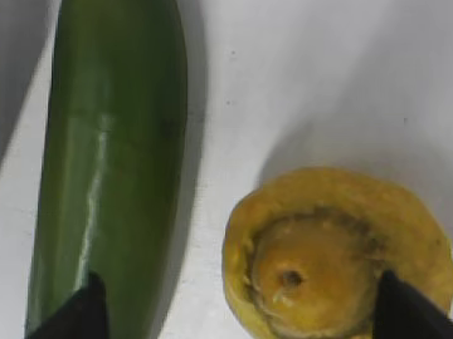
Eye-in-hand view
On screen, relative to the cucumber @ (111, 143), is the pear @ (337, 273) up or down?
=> down
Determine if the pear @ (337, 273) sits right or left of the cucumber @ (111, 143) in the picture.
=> right
